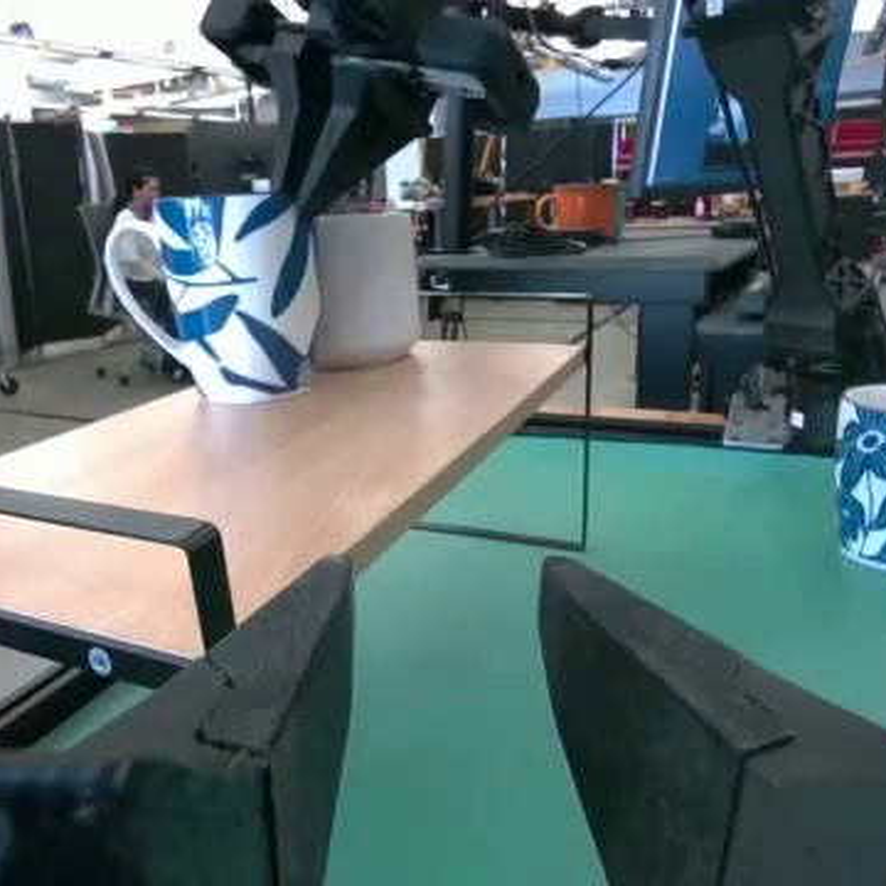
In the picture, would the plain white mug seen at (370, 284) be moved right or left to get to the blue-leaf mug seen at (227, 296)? left
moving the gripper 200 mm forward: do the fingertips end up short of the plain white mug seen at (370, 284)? Yes
